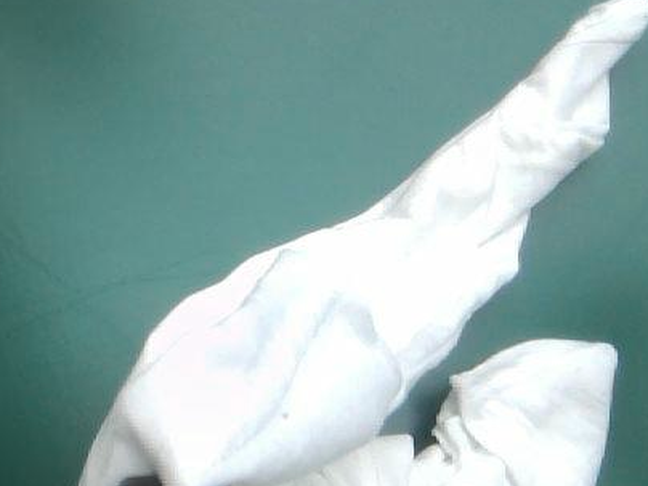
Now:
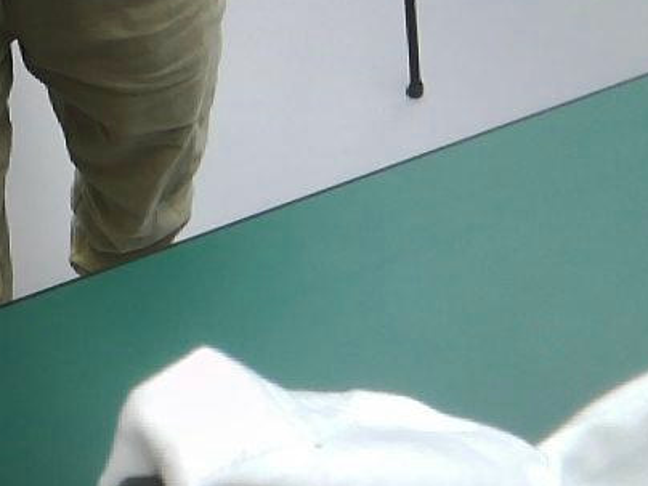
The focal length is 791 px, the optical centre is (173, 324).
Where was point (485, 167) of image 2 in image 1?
out of view
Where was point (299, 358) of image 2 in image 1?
out of view
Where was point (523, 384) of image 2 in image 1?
out of view
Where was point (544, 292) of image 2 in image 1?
out of view
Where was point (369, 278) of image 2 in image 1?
out of view
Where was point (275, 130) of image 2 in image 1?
out of view
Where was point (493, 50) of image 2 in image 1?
out of view
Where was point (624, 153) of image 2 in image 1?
out of view
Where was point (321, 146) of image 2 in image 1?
out of view
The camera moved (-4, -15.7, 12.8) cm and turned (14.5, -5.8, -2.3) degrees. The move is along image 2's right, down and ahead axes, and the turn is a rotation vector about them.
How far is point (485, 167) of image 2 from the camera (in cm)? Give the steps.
Same point in image 1: out of view, so can't triangulate
Depth by eye ≈ 41.7 cm
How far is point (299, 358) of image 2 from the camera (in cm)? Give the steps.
Same point in image 1: out of view, so can't triangulate
Depth by eye ≈ 36.7 cm
